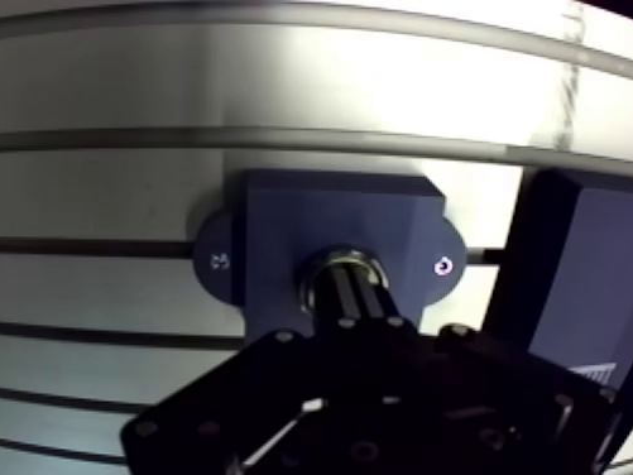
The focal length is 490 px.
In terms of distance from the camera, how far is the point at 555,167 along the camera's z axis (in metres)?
0.204

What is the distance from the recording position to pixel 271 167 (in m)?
0.192

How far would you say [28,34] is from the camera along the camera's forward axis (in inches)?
6.18

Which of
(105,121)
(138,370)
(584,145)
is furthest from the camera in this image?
(138,370)

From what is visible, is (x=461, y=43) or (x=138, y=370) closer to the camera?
(x=461, y=43)

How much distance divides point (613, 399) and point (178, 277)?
17.6 centimetres

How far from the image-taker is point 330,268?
6.97 inches

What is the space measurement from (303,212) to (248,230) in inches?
0.84

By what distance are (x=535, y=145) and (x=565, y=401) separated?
5.10 inches

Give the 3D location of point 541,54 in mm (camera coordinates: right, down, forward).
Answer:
(101, -80, 187)

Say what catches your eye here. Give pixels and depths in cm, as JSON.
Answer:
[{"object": "metal bearing", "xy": [344, 257], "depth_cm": 18.1}, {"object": "dark blue housing", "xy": [287, 234], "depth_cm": 17.9}]

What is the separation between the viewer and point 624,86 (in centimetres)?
19.1

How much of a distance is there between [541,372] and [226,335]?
151mm

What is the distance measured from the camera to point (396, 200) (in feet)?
0.586

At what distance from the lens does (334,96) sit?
0.182m

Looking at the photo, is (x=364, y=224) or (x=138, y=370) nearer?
(x=364, y=224)

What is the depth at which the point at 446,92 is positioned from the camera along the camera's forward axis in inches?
7.30

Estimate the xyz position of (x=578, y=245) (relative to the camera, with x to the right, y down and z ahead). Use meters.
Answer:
(0.132, 0.004, 0.218)
